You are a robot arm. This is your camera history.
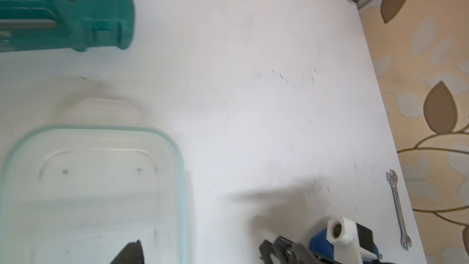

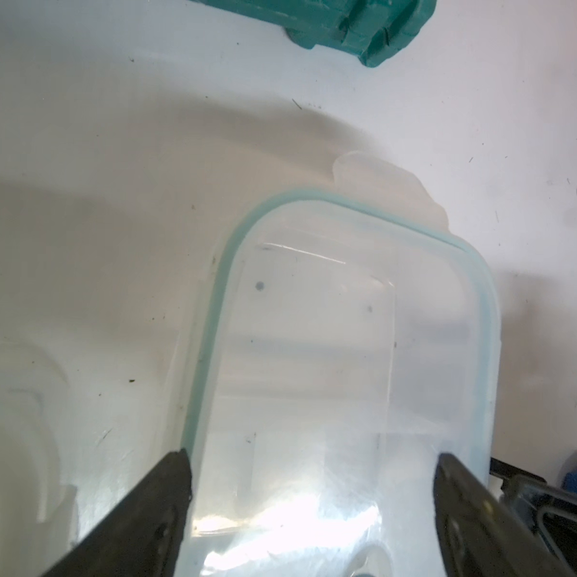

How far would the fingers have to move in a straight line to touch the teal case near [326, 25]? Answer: About 18.7 cm straight-line.
